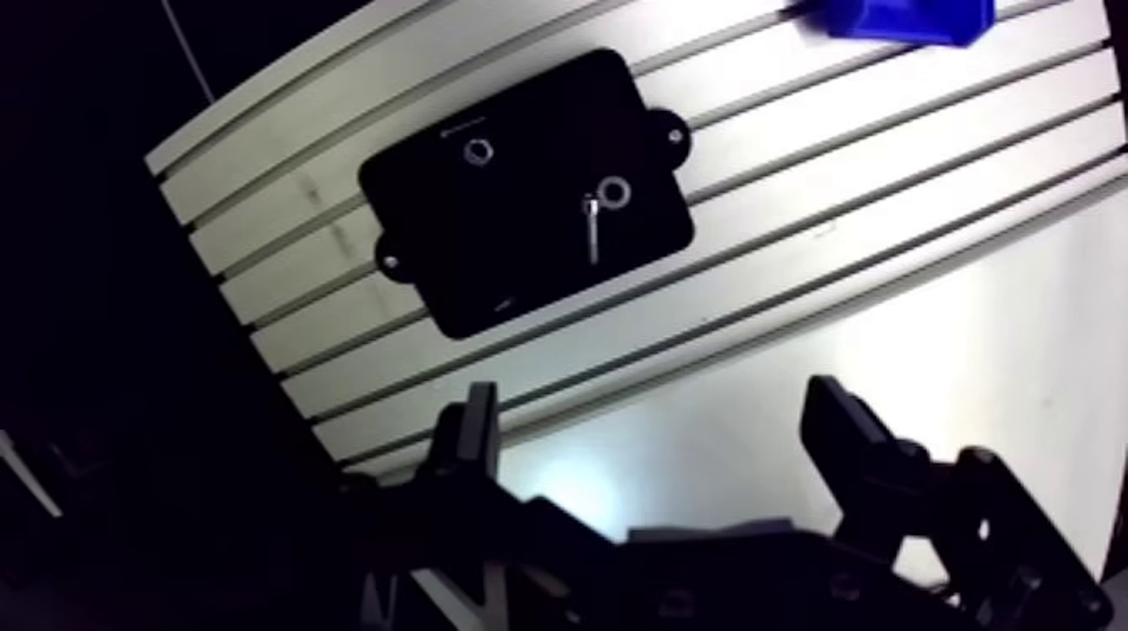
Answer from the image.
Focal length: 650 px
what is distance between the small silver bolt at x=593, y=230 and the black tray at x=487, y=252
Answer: 3.0 inches
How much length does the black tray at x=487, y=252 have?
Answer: 9.4 inches
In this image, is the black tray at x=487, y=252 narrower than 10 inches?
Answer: Yes
